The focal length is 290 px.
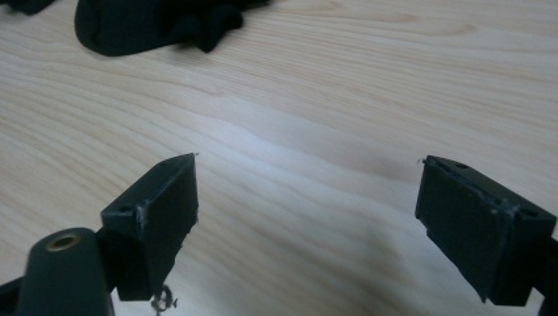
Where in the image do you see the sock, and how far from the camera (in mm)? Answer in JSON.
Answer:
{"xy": [152, 23], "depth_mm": 191}

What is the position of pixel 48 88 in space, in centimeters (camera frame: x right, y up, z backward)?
(-15.8, 4.7, -19.5)

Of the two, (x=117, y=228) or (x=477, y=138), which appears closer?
(x=117, y=228)

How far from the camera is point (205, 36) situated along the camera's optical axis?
187mm

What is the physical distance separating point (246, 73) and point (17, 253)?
15.1 centimetres

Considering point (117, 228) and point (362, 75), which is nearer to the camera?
point (117, 228)

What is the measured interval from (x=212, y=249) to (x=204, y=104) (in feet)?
0.275

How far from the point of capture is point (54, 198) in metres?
0.152

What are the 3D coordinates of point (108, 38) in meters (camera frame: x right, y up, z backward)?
(-0.121, 0.085, -0.202)

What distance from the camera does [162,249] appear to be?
0.073m

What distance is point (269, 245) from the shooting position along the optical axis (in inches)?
4.93

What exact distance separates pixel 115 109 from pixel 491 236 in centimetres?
19.3

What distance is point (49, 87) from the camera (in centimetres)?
19.5

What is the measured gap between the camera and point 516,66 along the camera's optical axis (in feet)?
0.499

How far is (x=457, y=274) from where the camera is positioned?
111 mm

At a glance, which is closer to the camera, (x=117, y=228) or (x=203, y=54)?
(x=117, y=228)

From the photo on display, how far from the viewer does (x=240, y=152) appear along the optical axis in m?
0.150

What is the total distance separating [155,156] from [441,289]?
0.147m
